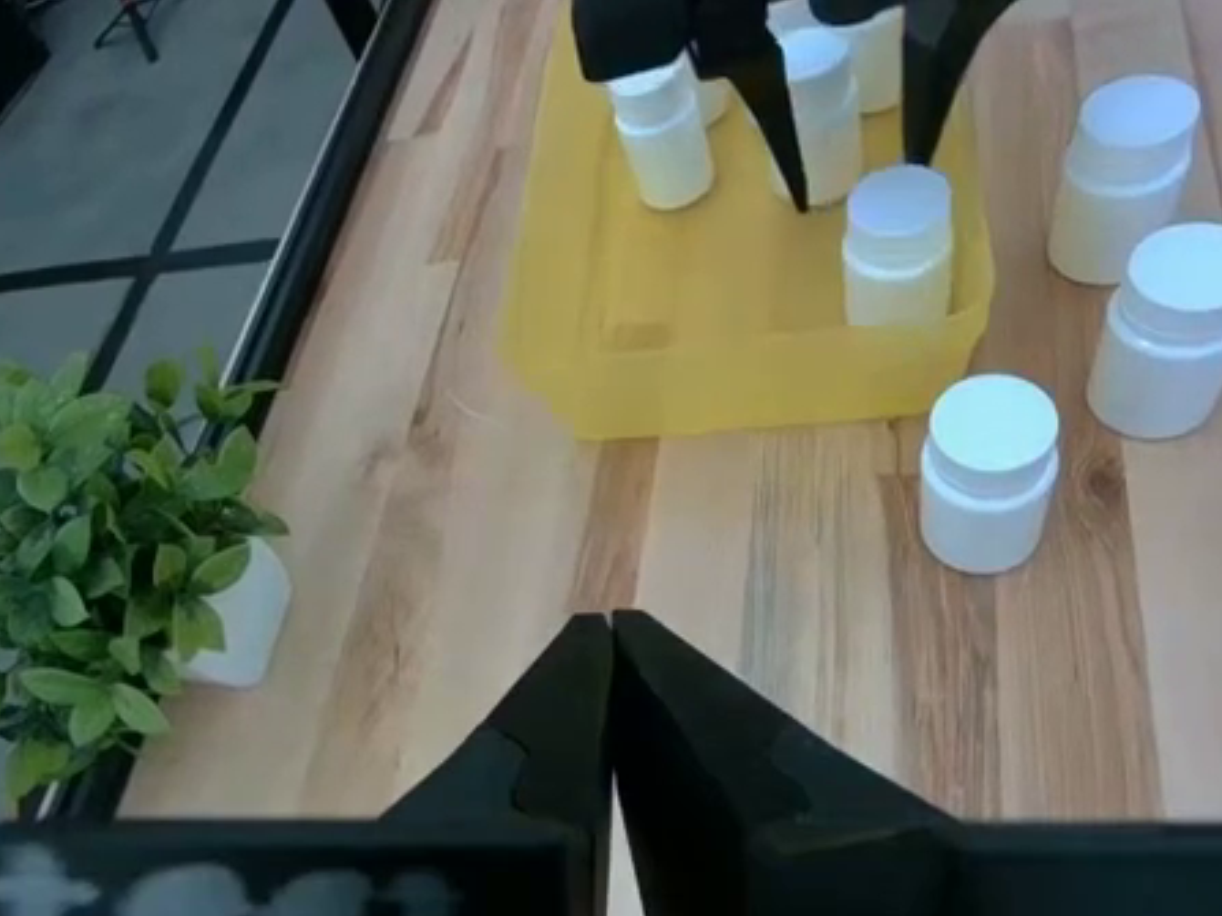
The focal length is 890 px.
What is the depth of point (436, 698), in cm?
36.8
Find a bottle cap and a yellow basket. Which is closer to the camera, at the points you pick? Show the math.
Bottle cap: at (1127, 149), depth ≈ 30.2 cm
Yellow basket: at (723, 261), depth ≈ 43.0 cm
Depths: 30.2 < 43.0
Closer to the camera: bottle cap
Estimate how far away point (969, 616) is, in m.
0.311
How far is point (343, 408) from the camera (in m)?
0.472
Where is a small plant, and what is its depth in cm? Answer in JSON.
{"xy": [107, 518], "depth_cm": 31.9}
